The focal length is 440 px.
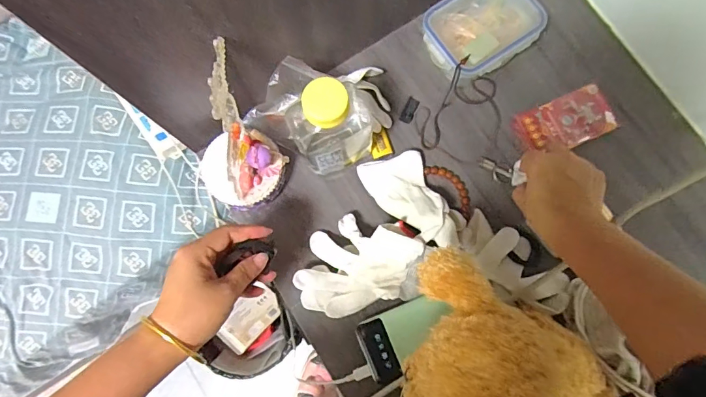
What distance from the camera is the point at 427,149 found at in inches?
20.59

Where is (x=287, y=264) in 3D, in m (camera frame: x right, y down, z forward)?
(-0.076, 0.077, 0.508)

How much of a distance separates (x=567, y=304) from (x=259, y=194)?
1.158 feet

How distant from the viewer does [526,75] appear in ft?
1.755

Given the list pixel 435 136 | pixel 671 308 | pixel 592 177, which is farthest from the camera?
pixel 435 136

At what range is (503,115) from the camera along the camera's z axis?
20.96 inches

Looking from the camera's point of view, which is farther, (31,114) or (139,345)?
(31,114)

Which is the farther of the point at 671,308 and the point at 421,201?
the point at 421,201

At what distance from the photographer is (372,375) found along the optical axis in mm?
461

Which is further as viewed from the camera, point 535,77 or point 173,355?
point 535,77

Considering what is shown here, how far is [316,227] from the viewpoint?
508 millimetres

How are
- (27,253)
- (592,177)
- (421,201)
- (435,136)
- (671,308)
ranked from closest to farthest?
(671,308) → (592,177) → (421,201) → (435,136) → (27,253)

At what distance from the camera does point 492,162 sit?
507 millimetres

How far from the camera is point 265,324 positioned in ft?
3.724

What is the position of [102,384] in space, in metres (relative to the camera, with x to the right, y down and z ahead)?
(-0.172, 0.128, 0.301)

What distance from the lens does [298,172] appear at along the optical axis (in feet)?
1.695

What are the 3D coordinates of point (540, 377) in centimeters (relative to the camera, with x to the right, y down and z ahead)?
(12.7, 12.1, 29.7)

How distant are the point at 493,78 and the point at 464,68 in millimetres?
73

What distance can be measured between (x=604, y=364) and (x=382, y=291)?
0.224 metres

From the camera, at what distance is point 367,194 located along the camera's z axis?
1.661ft

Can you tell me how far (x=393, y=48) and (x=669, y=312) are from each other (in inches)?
15.70

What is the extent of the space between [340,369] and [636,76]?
502 millimetres

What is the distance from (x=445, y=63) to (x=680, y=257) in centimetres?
34.7
